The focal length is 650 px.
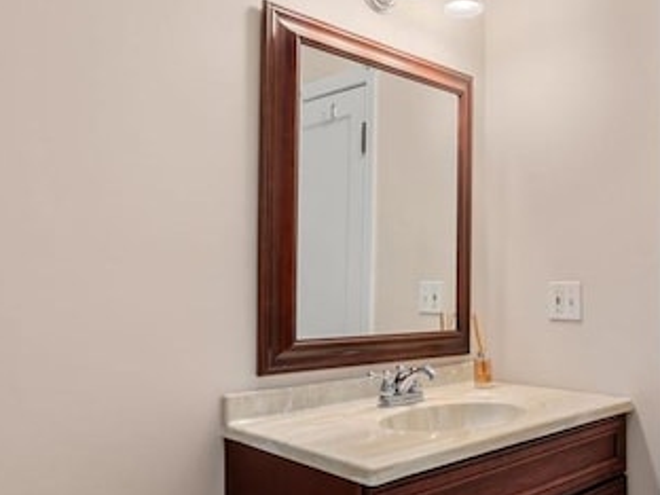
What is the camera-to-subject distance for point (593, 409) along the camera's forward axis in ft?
5.26

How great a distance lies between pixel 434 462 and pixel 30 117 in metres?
1.05

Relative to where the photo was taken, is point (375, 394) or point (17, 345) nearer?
point (17, 345)

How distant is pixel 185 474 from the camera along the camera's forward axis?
1576 mm

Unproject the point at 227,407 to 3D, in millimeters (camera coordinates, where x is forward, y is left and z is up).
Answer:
(1619, 234, -387)

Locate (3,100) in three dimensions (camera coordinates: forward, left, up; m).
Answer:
(1.43, 0.60, 0.27)

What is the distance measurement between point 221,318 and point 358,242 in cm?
46

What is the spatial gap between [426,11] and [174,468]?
151 centimetres

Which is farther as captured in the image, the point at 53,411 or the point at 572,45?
the point at 572,45

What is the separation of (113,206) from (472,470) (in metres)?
0.96

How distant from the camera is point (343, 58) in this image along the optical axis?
6.18 ft

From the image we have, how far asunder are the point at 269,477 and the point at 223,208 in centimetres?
65

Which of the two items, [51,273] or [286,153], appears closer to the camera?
[51,273]

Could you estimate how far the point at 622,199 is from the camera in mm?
1782

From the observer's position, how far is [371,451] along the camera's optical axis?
4.22ft

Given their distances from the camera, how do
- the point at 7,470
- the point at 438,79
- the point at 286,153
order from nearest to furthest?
the point at 7,470 < the point at 286,153 < the point at 438,79

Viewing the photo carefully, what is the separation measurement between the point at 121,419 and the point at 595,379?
1.27m

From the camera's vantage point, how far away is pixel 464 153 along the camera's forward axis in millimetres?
2168

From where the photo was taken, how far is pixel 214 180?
167 centimetres

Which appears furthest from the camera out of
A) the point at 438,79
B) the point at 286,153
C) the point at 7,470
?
the point at 438,79

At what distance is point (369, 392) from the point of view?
6.12 feet

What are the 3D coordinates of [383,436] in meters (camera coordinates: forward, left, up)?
(1.41, -0.12, -0.42)

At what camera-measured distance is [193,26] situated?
1668 mm
